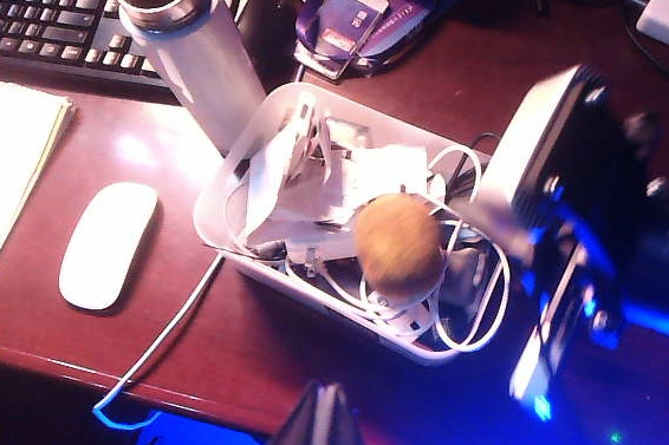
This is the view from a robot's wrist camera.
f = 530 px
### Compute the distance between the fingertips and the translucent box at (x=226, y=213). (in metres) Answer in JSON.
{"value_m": 0.345}

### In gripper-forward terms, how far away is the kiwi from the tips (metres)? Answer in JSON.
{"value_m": 0.224}

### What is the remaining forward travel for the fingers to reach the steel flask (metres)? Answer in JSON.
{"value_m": 0.282}

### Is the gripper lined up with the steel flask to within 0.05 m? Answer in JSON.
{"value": false}

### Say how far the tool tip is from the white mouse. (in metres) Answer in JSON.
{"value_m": 0.439}

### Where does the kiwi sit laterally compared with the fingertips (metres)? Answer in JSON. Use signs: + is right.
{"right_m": 0.020}

